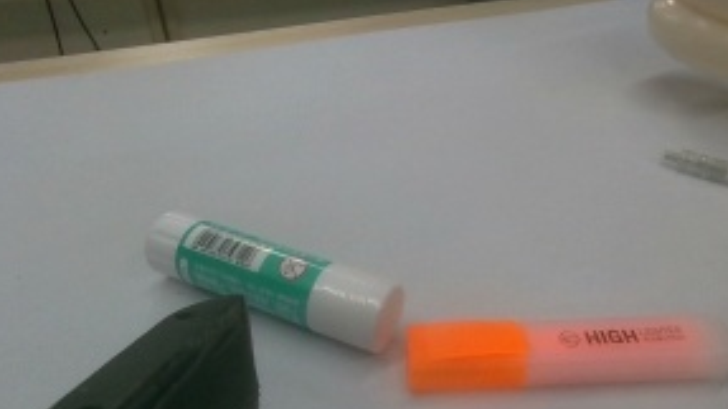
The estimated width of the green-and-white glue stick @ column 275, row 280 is 1.0 inches.
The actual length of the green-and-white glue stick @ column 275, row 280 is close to 3.9 inches.
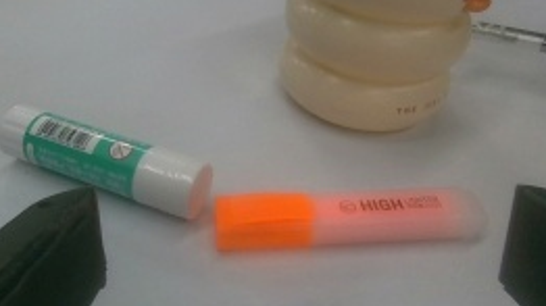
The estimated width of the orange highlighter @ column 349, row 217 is 0.8 inches.
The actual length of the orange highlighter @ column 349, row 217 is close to 4.5 inches.
